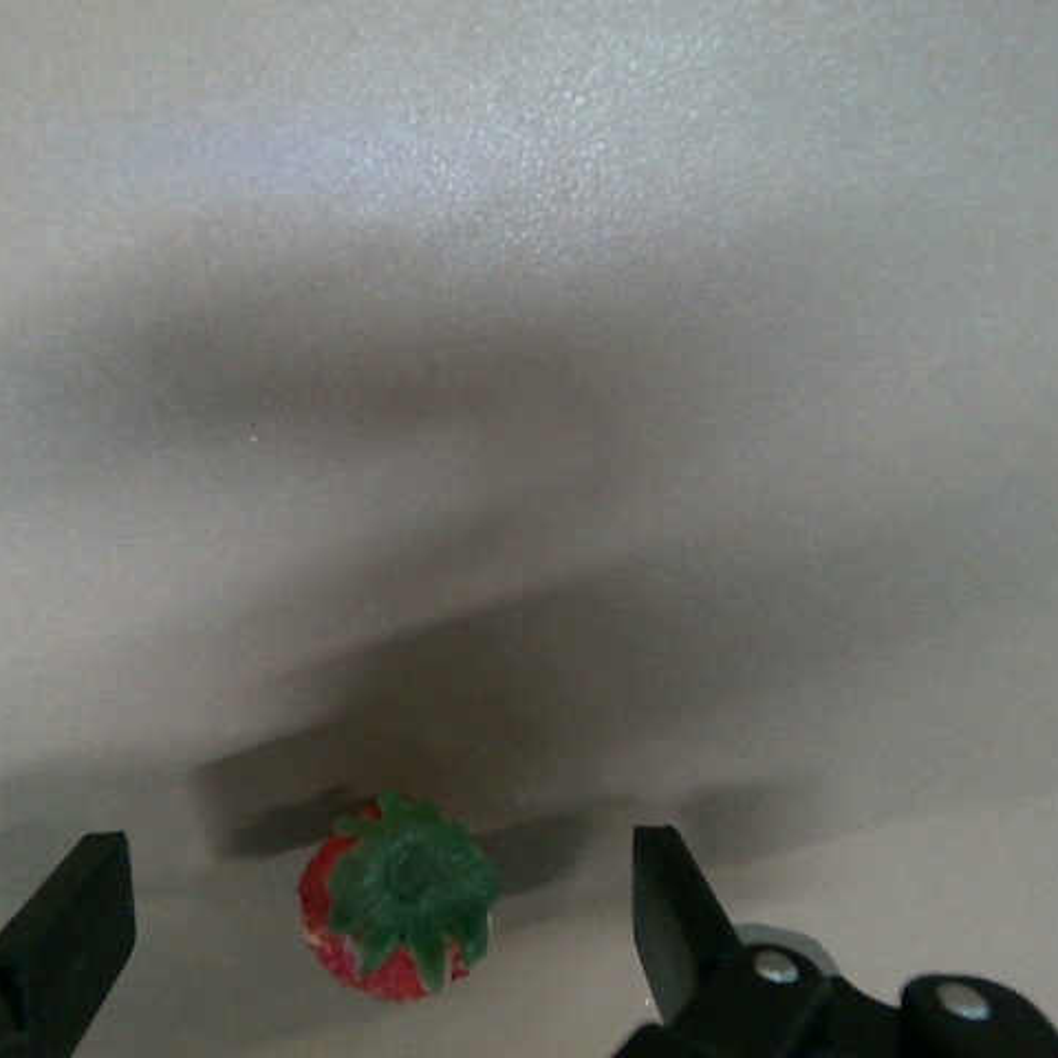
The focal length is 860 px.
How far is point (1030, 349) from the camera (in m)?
0.125
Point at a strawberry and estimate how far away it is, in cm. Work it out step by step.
Position in the image: (397, 891)
Endpoints: (323, 844), (477, 962)
Apparent size = √((477 − 323)² + (962 − 844)²) = 194 px
Physical size ≈ 3.2 cm
Distance from the camera = focal length × physical size ÷ apparent size = 860 × 3.2 ÷ 194 = 14.2 cm
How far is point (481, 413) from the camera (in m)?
0.132
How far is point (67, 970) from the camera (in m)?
0.123
